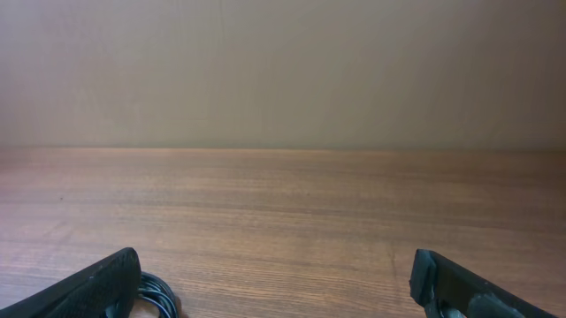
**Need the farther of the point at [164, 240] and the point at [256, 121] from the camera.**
point at [256, 121]

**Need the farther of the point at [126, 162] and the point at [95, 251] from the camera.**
point at [126, 162]

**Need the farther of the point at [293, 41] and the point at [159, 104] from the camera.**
point at [159, 104]

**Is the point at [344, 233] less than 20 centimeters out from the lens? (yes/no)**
no

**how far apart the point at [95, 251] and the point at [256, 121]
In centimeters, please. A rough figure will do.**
38

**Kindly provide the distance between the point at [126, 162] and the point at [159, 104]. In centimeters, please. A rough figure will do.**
15

